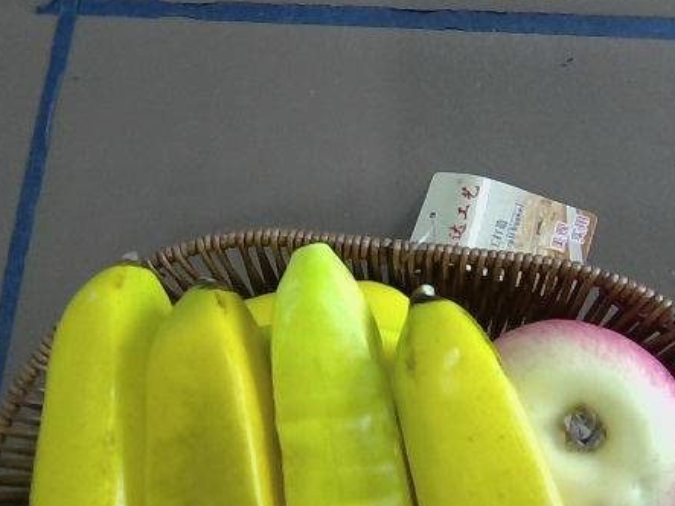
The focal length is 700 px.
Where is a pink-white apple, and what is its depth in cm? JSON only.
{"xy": [611, 415], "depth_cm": 21.0}
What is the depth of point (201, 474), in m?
0.192
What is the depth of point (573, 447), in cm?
21.0
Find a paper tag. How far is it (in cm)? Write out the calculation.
Location: (479, 212)
Edges: (425, 205), (594, 226)
Size in the image = sqrt((594 - 425)^2 + (226 - 205)^2) = 170 px
Actual size: about 7.2 cm
Depth = focal length * actual size / size in the image = 700 * 7.2 / 170 = 29.6 cm
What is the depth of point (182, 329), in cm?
21.0
